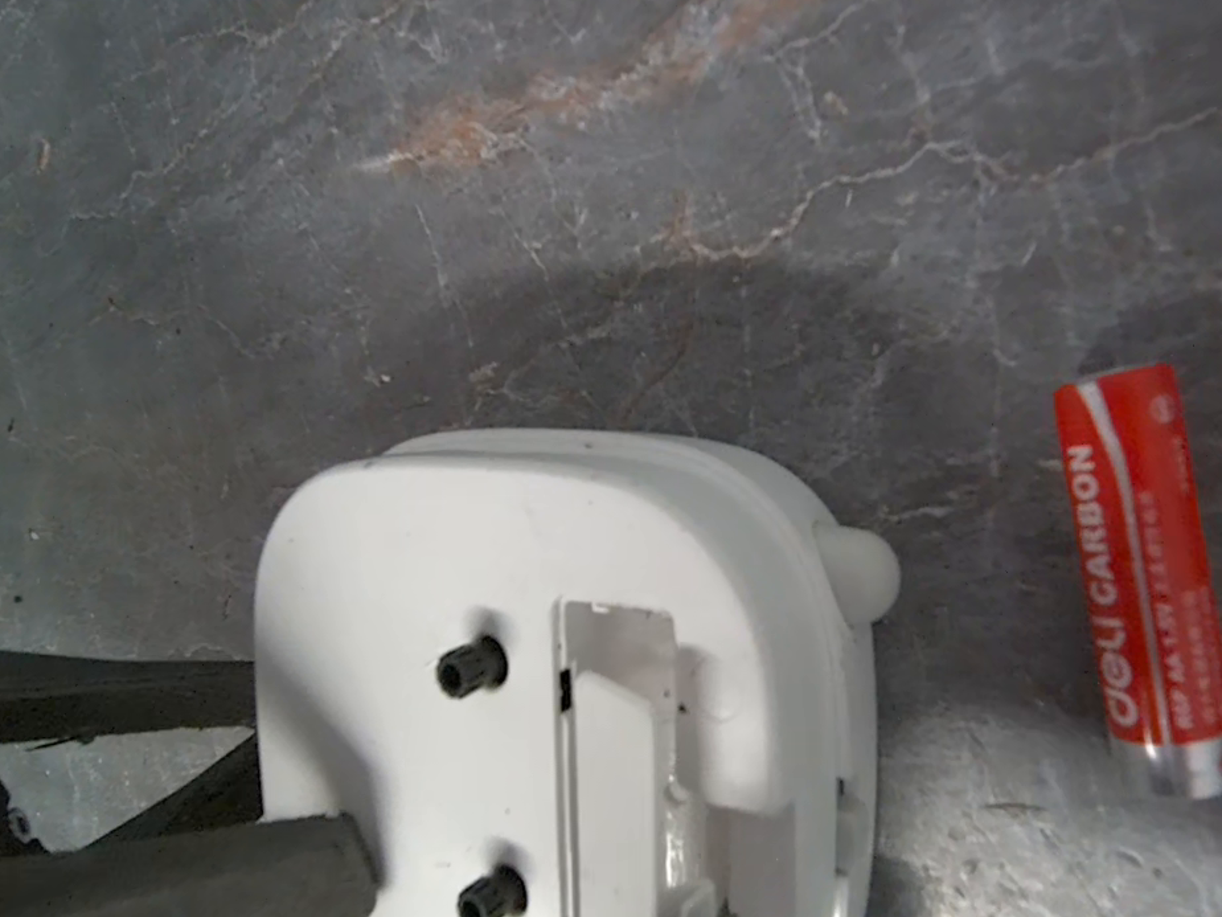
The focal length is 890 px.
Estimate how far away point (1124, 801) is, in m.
0.12
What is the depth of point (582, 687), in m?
0.11
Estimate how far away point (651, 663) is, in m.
0.11
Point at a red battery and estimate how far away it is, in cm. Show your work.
Position in the image: (1128, 466)
Edges: (1111, 372), (1183, 795)
Apparent span = √((1183 − 1111)² + (795 − 372)²) = 429 px
Physical span ≈ 4.7 cm
Depth = focal length × physical span / apparent span = 890 × 4.7 / 429 = 9.8 cm
